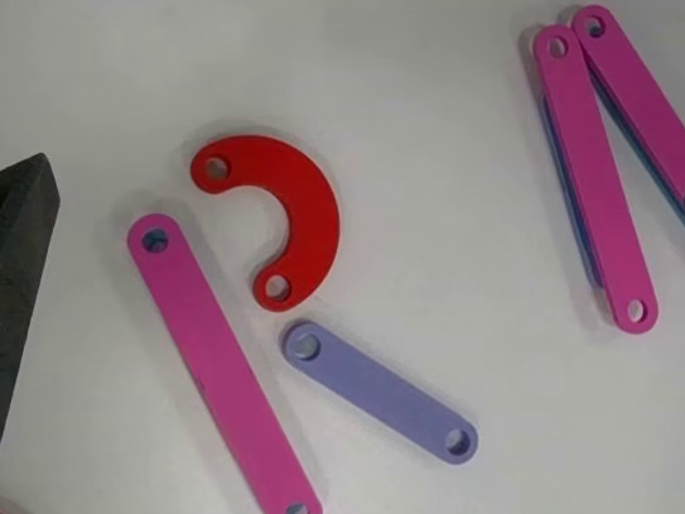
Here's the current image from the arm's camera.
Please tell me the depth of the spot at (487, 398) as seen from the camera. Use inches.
13.1 in
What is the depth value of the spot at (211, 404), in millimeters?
295 mm
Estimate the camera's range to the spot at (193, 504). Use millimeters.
302 mm
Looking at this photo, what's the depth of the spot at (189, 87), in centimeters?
30.4 cm
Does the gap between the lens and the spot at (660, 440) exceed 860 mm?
No
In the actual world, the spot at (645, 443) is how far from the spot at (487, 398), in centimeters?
7.4 cm
